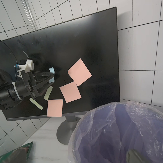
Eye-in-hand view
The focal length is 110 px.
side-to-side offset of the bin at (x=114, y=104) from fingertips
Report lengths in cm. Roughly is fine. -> 12 cm to the right
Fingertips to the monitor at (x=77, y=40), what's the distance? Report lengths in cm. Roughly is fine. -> 36 cm
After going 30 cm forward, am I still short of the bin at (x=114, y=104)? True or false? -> False
